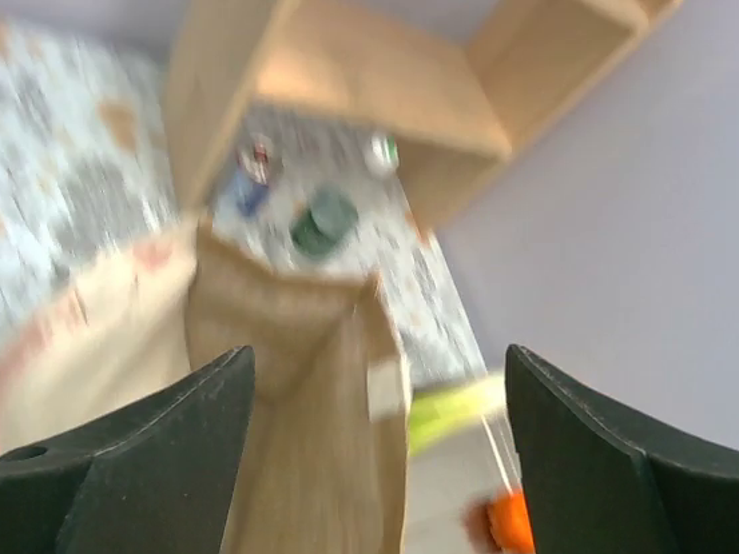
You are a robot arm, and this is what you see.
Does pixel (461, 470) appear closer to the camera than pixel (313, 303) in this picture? No
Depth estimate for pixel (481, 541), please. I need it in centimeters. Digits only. 62.5
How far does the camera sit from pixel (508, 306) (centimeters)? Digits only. 78.4
